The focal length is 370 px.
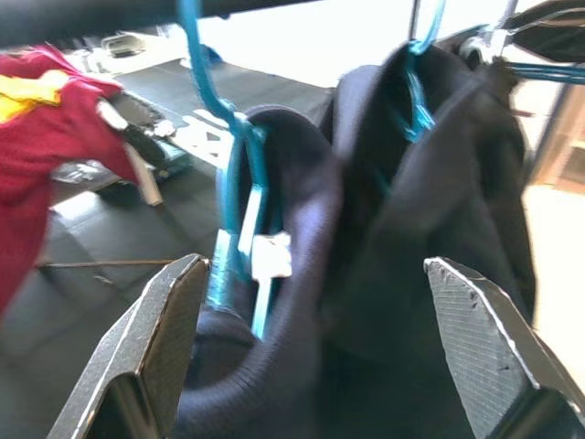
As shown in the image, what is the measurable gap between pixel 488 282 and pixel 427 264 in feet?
0.09

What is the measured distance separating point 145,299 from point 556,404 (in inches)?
3.16

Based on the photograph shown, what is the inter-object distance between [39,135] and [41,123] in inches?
1.73

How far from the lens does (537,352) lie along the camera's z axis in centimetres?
6.8

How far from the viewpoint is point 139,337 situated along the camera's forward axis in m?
0.07

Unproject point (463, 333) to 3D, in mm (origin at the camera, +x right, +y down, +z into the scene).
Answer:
(40, 28, 89)

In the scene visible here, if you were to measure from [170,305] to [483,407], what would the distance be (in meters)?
0.07

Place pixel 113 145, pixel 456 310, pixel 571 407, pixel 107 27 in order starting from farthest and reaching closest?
pixel 113 145
pixel 107 27
pixel 456 310
pixel 571 407

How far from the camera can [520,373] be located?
0.07m

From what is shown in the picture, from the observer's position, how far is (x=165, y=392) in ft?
0.25

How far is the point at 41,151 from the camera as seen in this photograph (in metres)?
0.93

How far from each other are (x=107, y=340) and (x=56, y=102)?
1.16 m

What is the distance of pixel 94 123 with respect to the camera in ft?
3.20

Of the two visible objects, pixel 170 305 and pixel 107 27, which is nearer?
pixel 170 305

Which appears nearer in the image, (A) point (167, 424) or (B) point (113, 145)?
(A) point (167, 424)

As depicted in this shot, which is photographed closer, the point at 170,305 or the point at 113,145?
the point at 170,305

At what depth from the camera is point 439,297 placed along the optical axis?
0.11 m

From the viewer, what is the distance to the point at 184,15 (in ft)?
0.43

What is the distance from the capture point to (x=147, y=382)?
0.07 m

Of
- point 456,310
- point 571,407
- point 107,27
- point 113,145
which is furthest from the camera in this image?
point 113,145

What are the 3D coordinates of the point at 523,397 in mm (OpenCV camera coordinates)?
(40, 32, 66)

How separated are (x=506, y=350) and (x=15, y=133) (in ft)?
3.82

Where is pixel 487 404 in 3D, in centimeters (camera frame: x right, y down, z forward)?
(3.9, 3.9, 7.6)
